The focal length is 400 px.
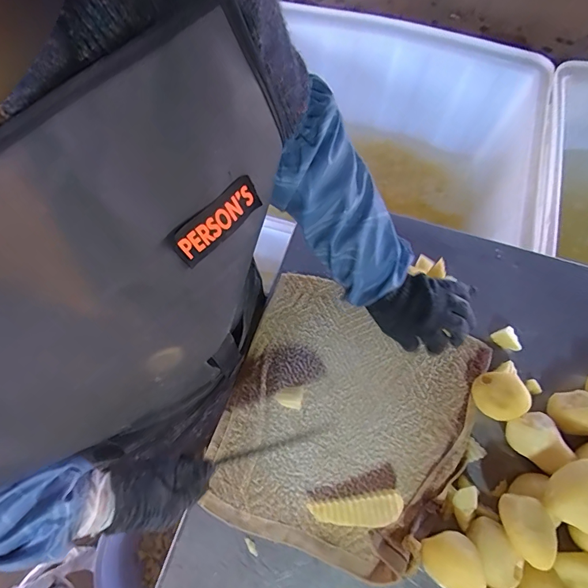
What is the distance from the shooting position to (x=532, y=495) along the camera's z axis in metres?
0.457

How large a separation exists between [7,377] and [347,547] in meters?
0.423

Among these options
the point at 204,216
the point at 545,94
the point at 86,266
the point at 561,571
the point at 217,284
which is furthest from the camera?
the point at 545,94

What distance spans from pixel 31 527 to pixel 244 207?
324mm

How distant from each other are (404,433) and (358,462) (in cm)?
7.1

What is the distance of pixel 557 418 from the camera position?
497 millimetres

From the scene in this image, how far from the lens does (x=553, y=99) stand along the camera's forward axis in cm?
103.7

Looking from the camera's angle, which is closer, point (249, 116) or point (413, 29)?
point (249, 116)

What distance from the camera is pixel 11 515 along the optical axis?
0.334 meters

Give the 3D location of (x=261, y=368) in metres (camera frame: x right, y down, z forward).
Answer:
(-0.045, 0.104, 0.553)

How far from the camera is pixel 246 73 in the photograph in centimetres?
21.9

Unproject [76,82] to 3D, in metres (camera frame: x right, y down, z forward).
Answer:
(-0.101, -0.099, 0.185)

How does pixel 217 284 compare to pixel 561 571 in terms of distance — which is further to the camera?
pixel 561 571

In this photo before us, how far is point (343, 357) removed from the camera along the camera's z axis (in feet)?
1.820

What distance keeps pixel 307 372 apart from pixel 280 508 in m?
0.170

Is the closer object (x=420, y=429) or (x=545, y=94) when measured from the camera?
(x=420, y=429)

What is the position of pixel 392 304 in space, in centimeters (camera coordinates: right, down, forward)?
(12.0, 1.3, 48.1)

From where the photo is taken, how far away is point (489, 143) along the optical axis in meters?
1.235

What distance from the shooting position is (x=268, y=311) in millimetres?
587

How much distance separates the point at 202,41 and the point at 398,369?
0.457 metres

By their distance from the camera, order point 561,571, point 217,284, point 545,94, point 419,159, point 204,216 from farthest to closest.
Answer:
point 419,159
point 545,94
point 561,571
point 217,284
point 204,216

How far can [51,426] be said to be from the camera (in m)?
0.245

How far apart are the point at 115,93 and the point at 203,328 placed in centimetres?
15.0
